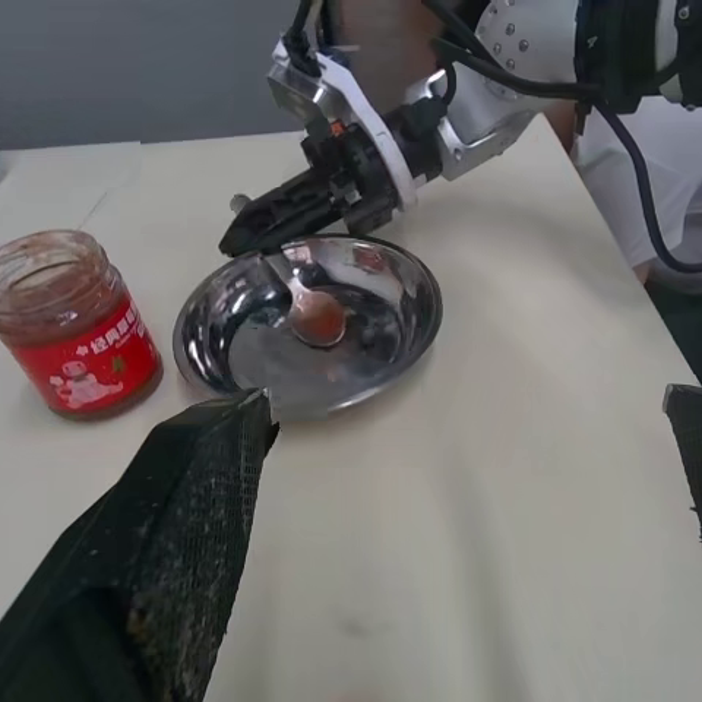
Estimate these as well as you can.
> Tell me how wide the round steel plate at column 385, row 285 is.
13.6 centimeters
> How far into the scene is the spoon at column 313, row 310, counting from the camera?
32.0 centimeters
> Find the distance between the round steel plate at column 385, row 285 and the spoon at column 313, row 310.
4.3 centimeters
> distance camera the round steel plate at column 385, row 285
32.9 centimeters
